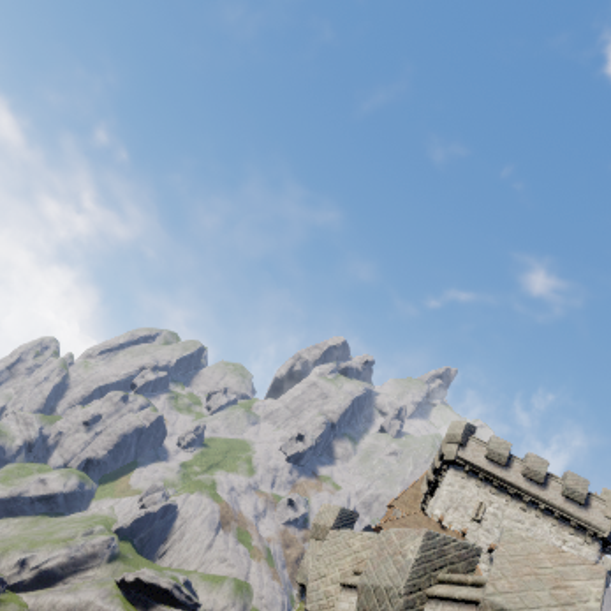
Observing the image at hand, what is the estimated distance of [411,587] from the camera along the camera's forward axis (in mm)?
10985

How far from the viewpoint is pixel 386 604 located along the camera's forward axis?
437 inches

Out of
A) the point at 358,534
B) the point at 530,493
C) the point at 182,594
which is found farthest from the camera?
the point at 182,594

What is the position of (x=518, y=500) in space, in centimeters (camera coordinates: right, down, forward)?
(1403, 1327, 4472)

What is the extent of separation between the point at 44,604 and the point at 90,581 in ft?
20.1

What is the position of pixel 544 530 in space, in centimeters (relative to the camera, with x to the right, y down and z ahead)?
(1524, 1477, 4361)

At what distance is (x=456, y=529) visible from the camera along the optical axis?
43.0 m

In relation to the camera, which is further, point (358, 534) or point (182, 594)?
point (182, 594)

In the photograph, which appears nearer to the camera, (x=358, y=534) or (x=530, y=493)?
(x=358, y=534)

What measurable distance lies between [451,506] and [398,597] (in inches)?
1385

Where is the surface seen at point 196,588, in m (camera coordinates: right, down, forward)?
(-15.92, 37.96, 79.28)

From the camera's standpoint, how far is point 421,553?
1133cm

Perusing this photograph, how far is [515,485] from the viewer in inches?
1766

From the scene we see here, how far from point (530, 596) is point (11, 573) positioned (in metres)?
75.7

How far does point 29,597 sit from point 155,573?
15277mm

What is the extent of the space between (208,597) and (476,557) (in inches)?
3054

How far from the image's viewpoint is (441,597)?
10.8 metres

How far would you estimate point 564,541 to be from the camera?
4332 cm

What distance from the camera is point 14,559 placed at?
68.2m

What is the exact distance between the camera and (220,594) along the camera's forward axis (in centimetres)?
8078

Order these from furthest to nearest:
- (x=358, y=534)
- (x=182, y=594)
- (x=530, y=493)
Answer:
(x=182, y=594) → (x=530, y=493) → (x=358, y=534)

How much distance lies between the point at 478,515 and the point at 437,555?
34.8 m
